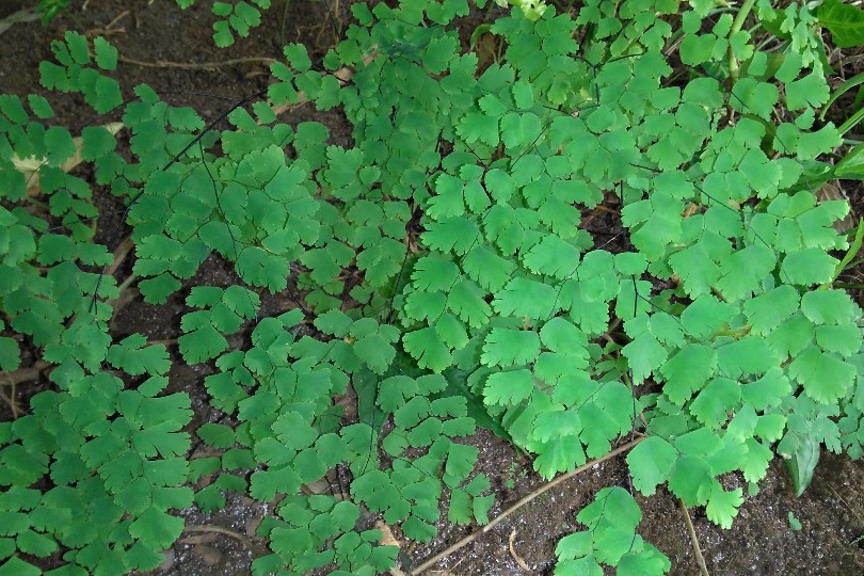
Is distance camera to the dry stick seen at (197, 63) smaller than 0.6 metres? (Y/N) Y
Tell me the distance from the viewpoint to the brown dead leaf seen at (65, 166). 0.407 metres or so.
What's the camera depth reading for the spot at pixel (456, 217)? 0.311 metres or so.
